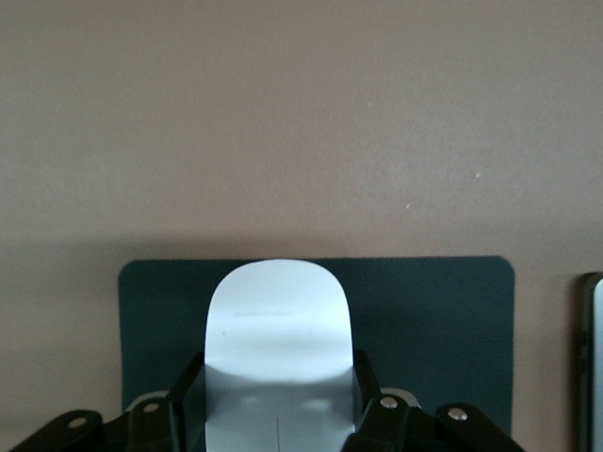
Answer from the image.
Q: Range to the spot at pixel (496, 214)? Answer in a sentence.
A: The distance from the camera to the spot at pixel (496, 214) comes out to 18.9 centimeters.
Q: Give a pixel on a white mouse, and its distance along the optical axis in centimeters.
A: (278, 320), 14.9 centimeters
